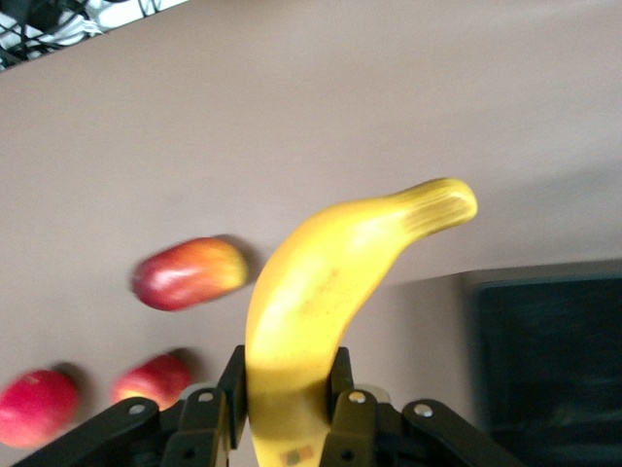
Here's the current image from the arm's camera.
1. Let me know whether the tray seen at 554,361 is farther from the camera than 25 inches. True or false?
false
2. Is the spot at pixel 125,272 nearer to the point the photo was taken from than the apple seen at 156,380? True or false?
false
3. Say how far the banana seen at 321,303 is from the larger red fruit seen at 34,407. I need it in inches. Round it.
17 inches
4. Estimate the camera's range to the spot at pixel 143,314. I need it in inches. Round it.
17 inches
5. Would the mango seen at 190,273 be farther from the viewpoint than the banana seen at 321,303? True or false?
true
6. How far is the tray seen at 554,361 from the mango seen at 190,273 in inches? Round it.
14 inches
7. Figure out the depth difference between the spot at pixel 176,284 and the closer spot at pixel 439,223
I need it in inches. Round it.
9 inches
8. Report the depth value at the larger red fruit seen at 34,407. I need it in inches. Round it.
16 inches
